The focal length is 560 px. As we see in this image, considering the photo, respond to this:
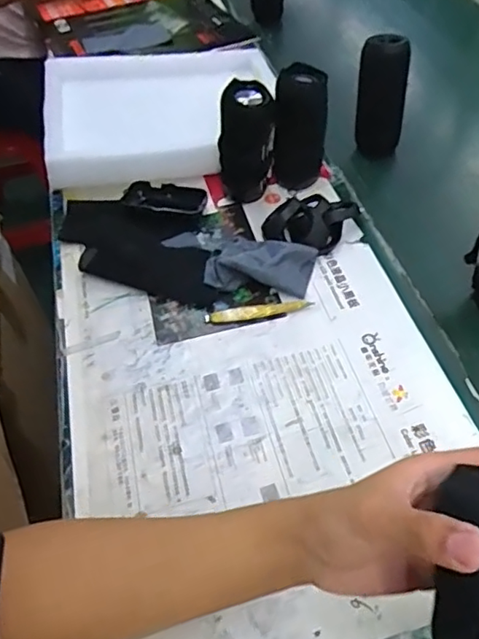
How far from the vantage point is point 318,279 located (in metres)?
0.653

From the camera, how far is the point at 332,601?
0.432 metres

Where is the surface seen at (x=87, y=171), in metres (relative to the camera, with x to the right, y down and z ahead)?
(-0.203, -0.199, 0.759)

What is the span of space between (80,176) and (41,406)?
0.318 metres

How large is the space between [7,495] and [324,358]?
0.401 meters

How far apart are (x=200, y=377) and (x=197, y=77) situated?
0.602m

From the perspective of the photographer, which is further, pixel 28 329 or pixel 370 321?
pixel 28 329

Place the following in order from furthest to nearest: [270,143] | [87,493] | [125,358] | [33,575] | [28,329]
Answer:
[28,329]
[270,143]
[125,358]
[87,493]
[33,575]

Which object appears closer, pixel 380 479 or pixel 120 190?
pixel 380 479

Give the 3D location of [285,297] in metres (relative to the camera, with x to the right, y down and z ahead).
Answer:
(0.053, -0.025, 0.640)

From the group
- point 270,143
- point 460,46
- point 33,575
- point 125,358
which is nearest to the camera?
point 33,575

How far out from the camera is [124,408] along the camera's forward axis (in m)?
0.563

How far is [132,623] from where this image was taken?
1.270 ft

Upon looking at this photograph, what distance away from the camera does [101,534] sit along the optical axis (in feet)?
1.335

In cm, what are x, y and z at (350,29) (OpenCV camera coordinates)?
(24.4, -63.6, 121.3)

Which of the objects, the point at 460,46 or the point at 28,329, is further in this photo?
the point at 460,46

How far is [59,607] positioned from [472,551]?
10.68 inches

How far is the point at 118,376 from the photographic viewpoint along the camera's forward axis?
58.4 centimetres

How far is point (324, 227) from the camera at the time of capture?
663mm

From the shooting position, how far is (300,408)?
21.54 inches

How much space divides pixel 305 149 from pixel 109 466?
46.5 centimetres

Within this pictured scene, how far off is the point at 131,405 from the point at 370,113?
53.4 cm

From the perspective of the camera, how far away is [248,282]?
0.644 meters
